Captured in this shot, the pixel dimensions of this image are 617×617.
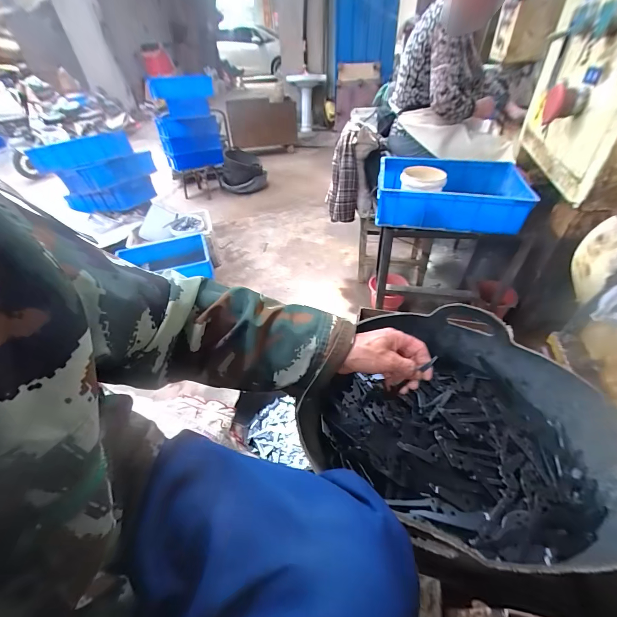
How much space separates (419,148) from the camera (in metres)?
1.358

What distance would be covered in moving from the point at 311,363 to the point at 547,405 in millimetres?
414

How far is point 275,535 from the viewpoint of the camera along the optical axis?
236 millimetres

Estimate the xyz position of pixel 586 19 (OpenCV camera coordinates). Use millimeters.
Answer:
(311, -324, 335)

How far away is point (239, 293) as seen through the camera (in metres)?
0.386

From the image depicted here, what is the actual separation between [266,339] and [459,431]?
326 mm

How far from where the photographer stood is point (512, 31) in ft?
4.814

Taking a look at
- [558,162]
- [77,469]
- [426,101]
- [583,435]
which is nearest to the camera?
[77,469]

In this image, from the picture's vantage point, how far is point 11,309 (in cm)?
17.1

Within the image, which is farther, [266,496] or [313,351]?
[313,351]

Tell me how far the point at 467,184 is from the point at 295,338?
3.896 feet

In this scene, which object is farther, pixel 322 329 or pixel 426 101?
pixel 426 101

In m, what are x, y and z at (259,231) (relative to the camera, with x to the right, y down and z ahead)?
(-0.466, -0.737, 2.856)

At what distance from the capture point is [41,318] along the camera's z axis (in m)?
0.181

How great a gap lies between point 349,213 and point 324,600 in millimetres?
1586

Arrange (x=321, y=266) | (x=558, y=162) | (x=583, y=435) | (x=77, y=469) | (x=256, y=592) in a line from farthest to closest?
1. (x=321, y=266)
2. (x=583, y=435)
3. (x=558, y=162)
4. (x=256, y=592)
5. (x=77, y=469)

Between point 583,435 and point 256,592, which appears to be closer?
point 256,592

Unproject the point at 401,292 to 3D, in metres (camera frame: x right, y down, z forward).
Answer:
(0.514, -0.087, 1.651)

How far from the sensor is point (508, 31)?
1.495 m

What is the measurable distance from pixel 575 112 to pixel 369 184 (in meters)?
1.272

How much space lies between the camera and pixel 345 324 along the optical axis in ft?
1.339

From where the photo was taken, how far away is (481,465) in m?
0.429

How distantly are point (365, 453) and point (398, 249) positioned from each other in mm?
2071
